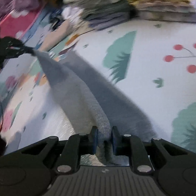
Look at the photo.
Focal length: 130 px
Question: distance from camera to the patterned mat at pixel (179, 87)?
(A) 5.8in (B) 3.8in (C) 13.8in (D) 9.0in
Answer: (D) 9.0in

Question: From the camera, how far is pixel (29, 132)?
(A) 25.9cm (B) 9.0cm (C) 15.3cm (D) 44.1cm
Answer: (D) 44.1cm

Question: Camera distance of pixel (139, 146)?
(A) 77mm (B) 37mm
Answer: (A) 77mm

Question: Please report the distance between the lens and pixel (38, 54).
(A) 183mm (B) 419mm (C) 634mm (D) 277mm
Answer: (B) 419mm

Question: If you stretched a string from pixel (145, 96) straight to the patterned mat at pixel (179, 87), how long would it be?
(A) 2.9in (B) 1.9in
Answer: (A) 2.9in

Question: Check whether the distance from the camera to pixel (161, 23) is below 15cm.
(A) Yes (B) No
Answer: (B) No

